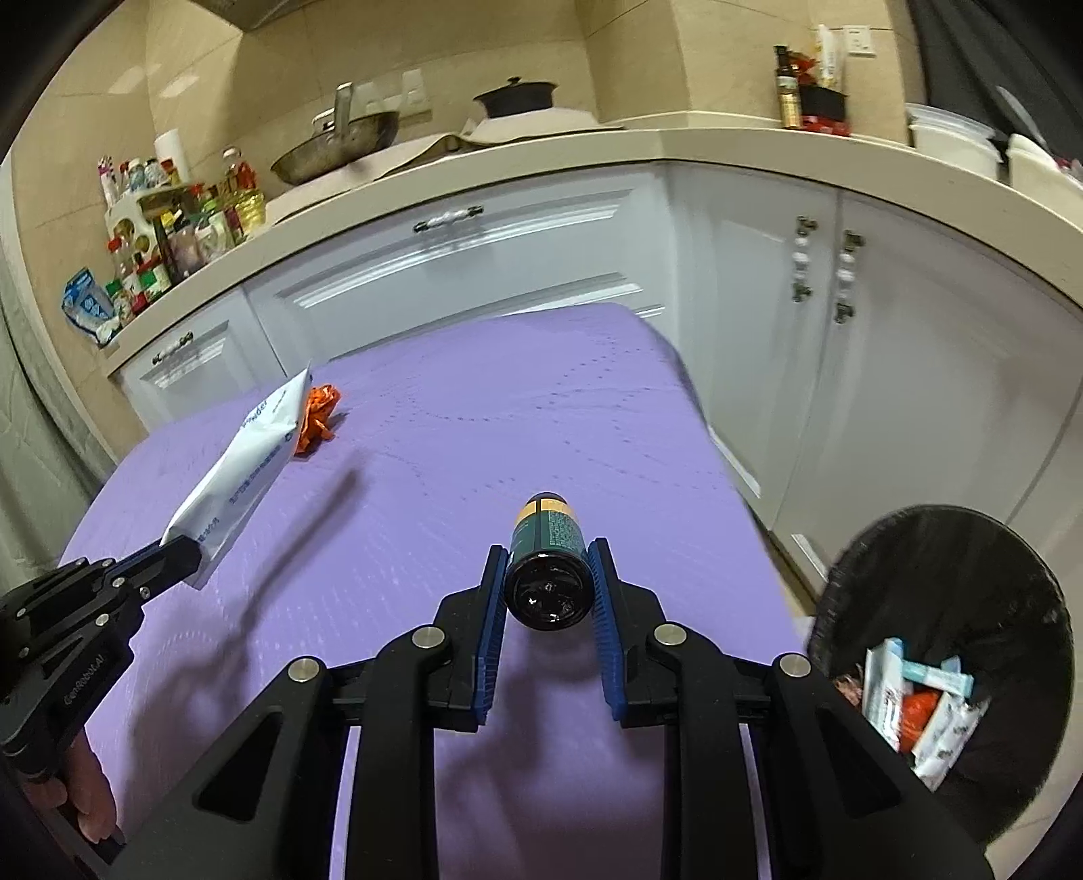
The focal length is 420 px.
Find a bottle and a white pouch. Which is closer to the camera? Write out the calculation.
Bottle: at (547, 581), depth: about 10.3 cm
White pouch: at (220, 506), depth: about 14.8 cm
Compare the depths: 10.3 < 14.8
Closer: bottle
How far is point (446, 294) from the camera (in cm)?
68.3
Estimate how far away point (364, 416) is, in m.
0.298
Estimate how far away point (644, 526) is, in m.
0.182
